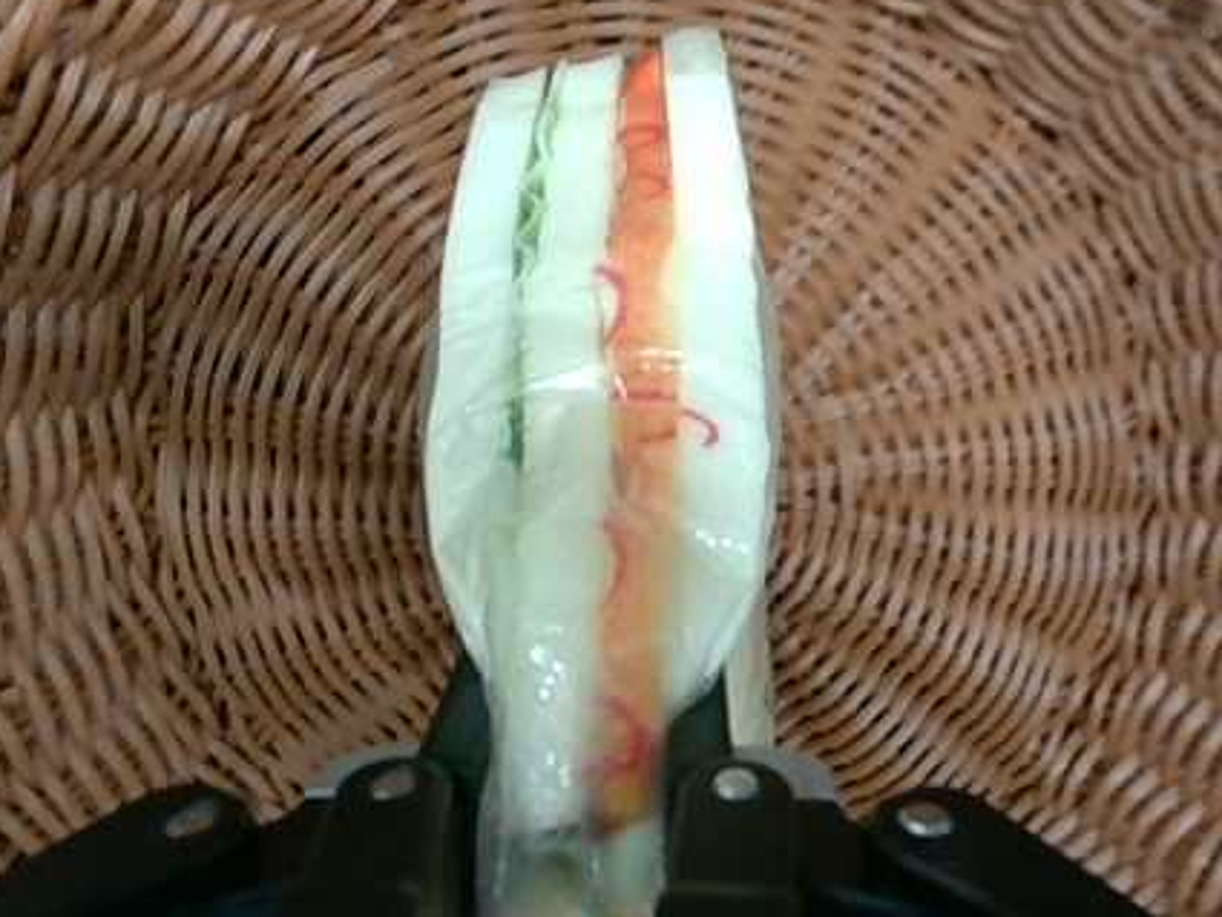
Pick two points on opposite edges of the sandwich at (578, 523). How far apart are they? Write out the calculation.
Real size: about 4.5 cm
Opposite edges: (429, 523), (772, 523)
Size in pixels = 772 - 429 = 343 px
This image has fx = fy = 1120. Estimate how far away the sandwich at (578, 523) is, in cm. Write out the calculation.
Depth = focal length * real size / size in pixels = 1120 * 4.5 / 343 = 14.7 cm
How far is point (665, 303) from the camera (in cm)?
15.2
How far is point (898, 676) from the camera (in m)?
0.243
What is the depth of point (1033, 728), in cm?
24.6
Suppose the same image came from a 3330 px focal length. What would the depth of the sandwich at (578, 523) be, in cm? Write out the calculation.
Depth = focal length * real size / size in pixels = 3330 * 4.5 / 343 = 43.7 cm
